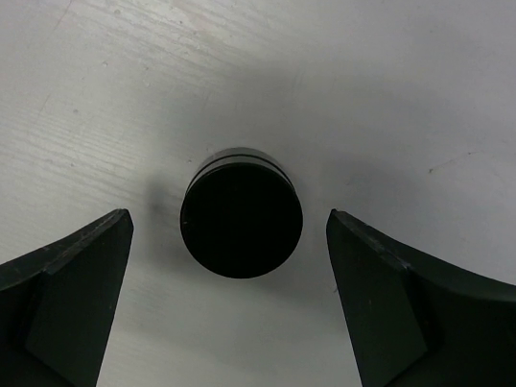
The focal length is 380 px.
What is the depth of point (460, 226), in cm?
16.8
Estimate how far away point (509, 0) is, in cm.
14.8
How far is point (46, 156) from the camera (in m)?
0.16
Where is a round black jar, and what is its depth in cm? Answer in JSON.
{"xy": [242, 225], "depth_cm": 14.5}
